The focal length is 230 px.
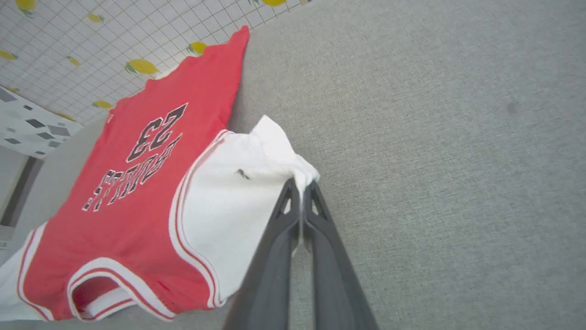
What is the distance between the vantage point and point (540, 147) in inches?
6.26

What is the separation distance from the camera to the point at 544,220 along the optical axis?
0.463ft

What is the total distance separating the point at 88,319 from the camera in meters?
0.236

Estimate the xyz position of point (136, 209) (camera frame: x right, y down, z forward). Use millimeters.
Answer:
(-158, 46, 223)

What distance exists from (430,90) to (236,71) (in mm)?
240

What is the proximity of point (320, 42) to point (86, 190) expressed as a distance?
38.8 cm

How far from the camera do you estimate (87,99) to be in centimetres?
99.9

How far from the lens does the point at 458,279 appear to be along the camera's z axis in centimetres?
14.4

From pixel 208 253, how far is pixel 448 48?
0.282 m

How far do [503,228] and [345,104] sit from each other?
0.521 feet

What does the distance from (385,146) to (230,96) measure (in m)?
0.196

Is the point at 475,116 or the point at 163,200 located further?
the point at 163,200

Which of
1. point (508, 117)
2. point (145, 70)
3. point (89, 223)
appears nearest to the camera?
point (508, 117)

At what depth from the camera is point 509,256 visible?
0.458ft

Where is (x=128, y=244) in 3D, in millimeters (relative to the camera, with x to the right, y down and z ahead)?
(-150, 74, 201)

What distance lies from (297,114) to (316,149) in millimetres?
51

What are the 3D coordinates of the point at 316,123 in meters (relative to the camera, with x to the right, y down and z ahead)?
(0.023, -0.041, 0.231)

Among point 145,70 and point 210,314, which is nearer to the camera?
point 210,314

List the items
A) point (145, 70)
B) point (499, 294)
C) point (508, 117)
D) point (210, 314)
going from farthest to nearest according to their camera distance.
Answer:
point (145, 70), point (210, 314), point (508, 117), point (499, 294)

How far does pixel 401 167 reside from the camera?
186 millimetres

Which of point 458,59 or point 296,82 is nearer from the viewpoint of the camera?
point 458,59

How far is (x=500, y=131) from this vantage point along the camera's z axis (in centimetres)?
17.3

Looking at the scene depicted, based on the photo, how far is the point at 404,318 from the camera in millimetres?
148
